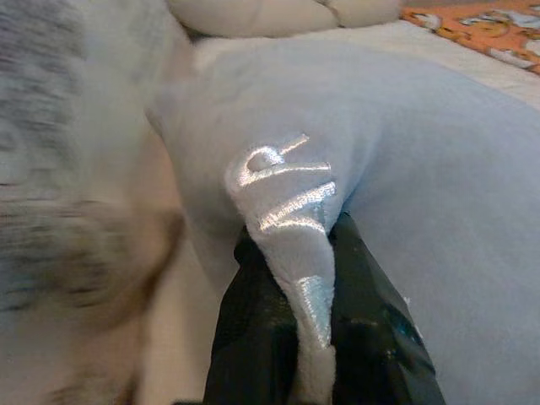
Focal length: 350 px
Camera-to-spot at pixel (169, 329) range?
31.5 centimeters

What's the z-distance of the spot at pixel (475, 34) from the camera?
98.4 centimeters

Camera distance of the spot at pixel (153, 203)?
33.7 centimeters

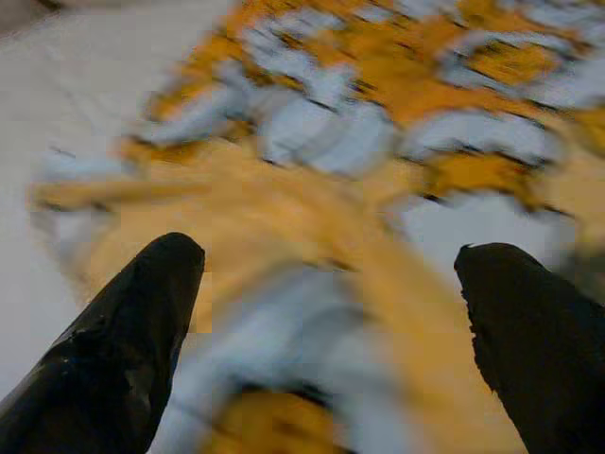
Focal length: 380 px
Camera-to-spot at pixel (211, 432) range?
19.3 centimeters

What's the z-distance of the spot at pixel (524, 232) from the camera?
30.4 centimeters

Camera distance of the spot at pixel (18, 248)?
39.5 centimeters

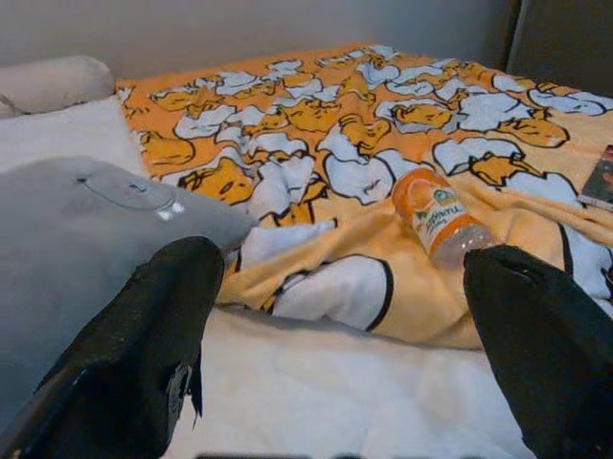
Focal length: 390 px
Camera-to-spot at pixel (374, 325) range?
34.2 centimeters

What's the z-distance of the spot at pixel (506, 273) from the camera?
8.5 centimeters

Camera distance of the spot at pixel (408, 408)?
31.2 centimeters

